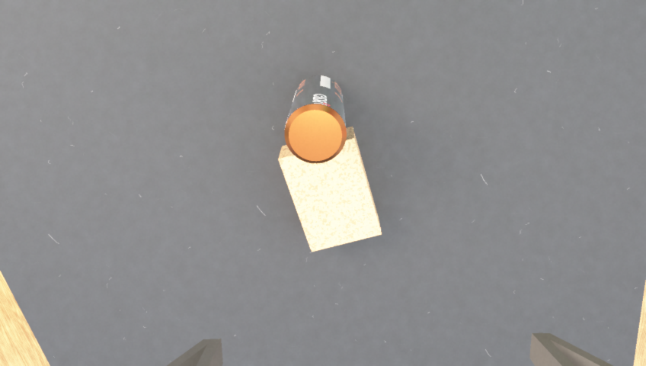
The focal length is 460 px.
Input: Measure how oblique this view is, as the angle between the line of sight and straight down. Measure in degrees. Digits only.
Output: 24
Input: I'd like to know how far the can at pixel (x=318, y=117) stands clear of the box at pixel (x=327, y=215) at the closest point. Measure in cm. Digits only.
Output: 1.4
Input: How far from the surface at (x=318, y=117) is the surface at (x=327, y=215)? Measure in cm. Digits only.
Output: 16.6
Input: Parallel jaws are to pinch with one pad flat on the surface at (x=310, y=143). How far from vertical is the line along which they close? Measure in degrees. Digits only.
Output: 0
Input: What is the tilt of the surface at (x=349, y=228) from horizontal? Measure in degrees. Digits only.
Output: 0
